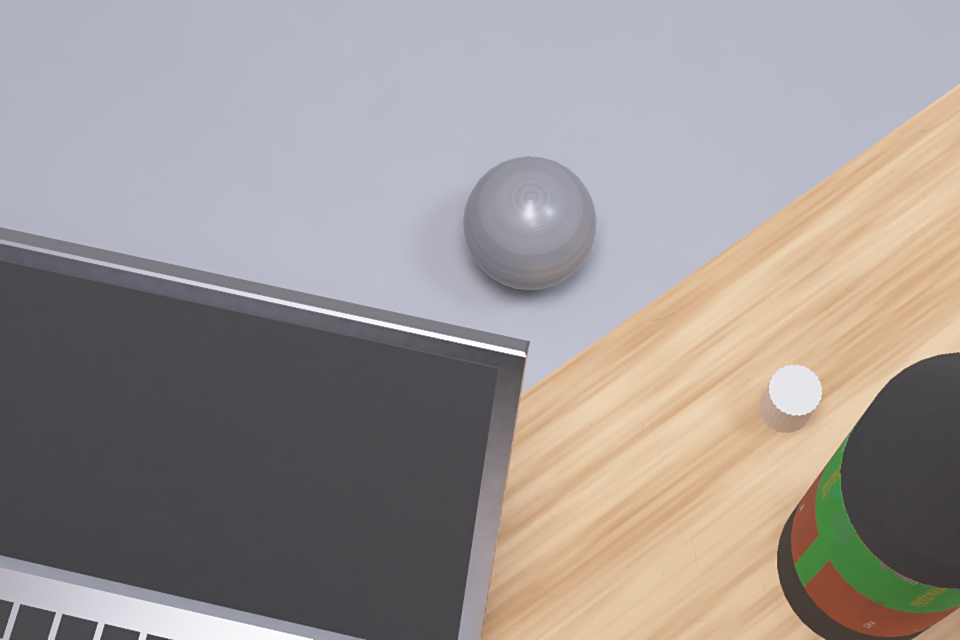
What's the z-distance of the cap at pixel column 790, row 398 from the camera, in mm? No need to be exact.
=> approx. 769 mm
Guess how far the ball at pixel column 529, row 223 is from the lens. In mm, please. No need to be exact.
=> approx. 765 mm
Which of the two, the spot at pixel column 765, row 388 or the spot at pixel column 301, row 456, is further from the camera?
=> the spot at pixel column 765, row 388
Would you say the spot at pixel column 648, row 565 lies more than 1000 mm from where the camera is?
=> nope
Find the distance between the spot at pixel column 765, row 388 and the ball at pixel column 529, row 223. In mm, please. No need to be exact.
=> approx. 135 mm
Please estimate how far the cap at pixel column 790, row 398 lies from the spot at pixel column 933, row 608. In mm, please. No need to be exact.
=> approx. 137 mm
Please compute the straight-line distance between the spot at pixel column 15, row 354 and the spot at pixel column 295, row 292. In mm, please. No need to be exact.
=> approx. 121 mm
